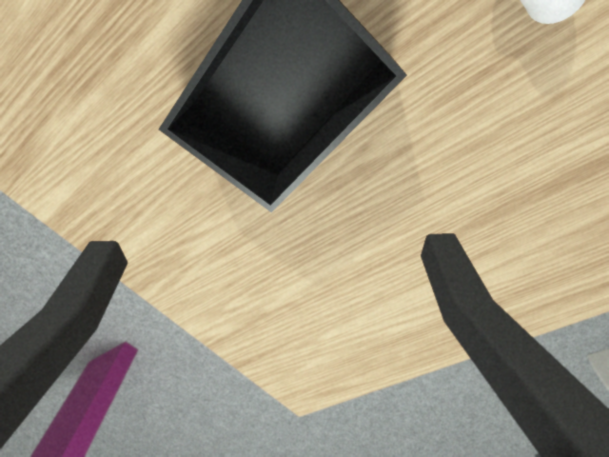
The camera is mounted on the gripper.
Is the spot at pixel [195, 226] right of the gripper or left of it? left
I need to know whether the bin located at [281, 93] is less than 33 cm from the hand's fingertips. yes
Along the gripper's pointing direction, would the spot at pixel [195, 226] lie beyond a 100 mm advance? yes
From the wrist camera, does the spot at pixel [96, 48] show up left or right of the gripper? left
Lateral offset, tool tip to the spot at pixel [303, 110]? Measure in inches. 0.5 in to the right
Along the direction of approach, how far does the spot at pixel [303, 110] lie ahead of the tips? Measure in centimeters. roughly 18.3 cm
